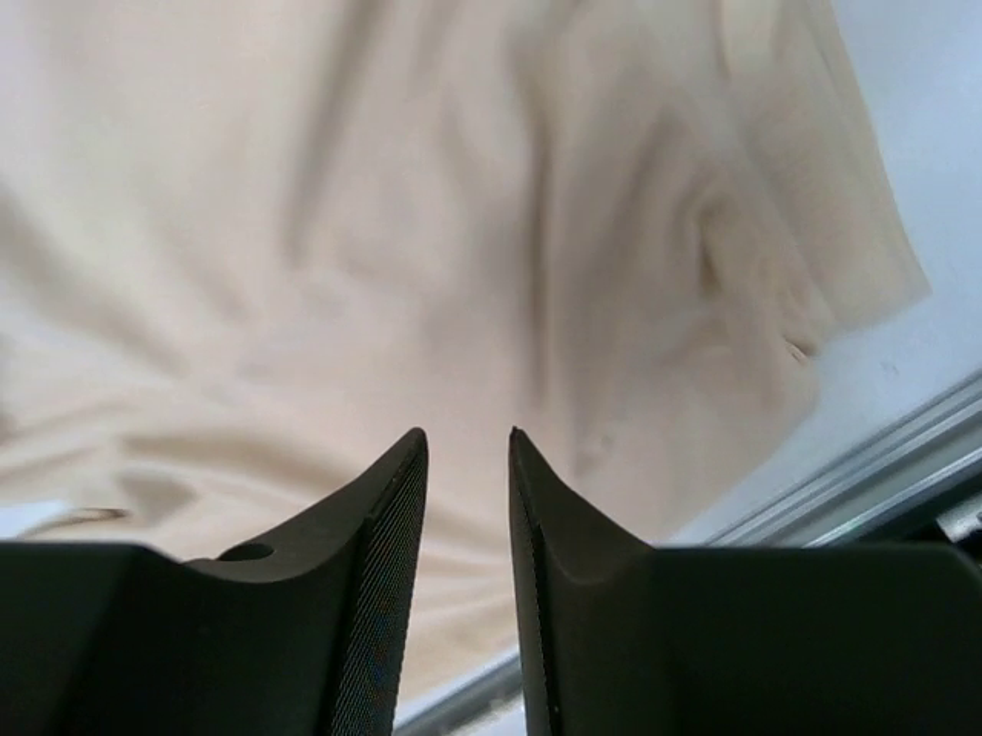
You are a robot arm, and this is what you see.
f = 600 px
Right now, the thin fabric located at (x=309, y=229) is 8.9 cm from the gripper tips.
